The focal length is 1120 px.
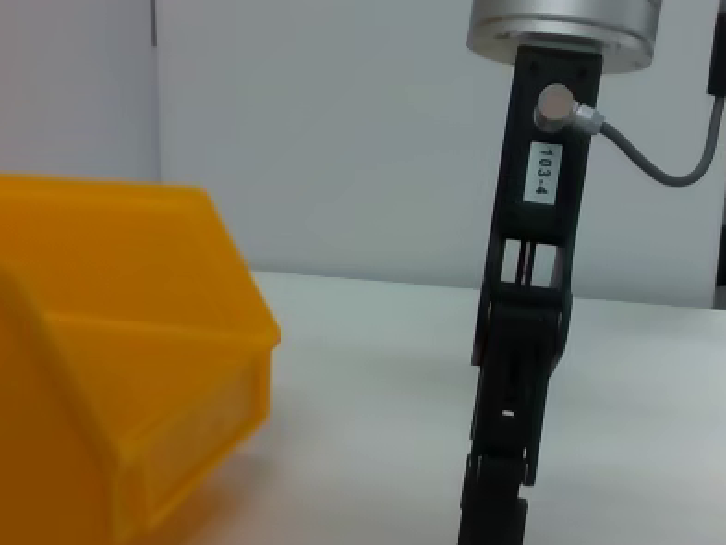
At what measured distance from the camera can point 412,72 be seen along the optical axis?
761 mm

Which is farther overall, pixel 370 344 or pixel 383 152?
pixel 383 152

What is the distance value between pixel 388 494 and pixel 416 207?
1.142 feet

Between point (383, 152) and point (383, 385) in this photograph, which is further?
point (383, 152)

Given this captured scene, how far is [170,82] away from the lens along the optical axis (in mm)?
807

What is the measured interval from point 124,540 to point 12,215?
0.18 m

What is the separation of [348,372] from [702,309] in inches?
10.37

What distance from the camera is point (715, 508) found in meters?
0.46

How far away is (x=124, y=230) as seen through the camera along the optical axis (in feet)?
1.53

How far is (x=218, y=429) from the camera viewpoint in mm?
421

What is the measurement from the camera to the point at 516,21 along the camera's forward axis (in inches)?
12.17

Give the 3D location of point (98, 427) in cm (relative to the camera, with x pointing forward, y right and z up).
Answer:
(34.5, -8.1, -4.8)

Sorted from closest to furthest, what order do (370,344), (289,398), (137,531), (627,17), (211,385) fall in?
(627,17) < (137,531) < (211,385) < (289,398) < (370,344)

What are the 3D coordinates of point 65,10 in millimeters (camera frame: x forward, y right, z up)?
(691, -182, 160)

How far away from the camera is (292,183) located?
0.80 meters

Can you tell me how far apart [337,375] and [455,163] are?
22.6 cm

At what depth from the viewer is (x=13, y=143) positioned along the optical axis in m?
0.65
